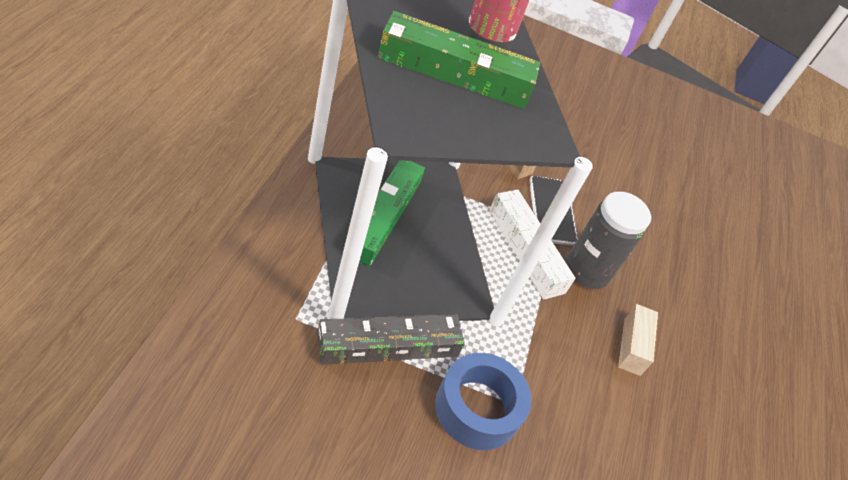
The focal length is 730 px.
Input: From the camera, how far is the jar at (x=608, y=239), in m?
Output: It's roughly 1.062 m from the lens.
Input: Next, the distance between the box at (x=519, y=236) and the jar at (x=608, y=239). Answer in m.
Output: Looks like 0.143 m.
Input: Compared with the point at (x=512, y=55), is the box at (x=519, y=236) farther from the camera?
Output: Yes
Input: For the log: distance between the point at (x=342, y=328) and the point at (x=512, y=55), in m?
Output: My estimate is 0.404 m.
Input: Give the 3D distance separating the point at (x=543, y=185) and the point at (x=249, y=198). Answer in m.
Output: Looks like 1.081 m.
